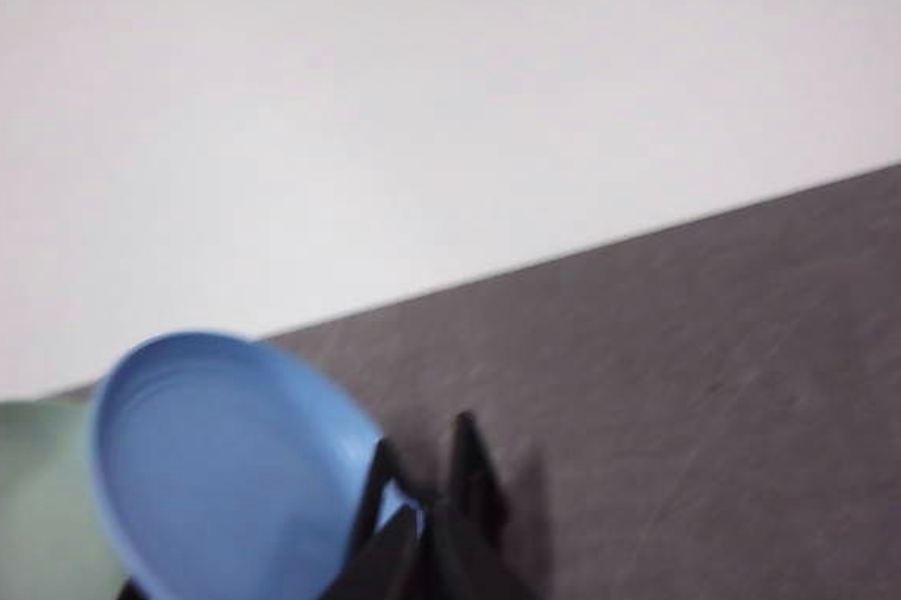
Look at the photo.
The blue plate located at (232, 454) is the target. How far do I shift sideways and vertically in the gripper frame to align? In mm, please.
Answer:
Go 104 mm to the left and 118 mm down.
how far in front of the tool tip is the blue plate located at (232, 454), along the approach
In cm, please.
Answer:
About 23.8 cm along the axis.
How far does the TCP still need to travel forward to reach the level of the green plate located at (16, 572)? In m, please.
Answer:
0.223 m.
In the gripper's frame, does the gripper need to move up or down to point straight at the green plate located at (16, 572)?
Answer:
You'd move down.
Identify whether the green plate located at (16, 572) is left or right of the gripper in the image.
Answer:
Left, judging by the image.
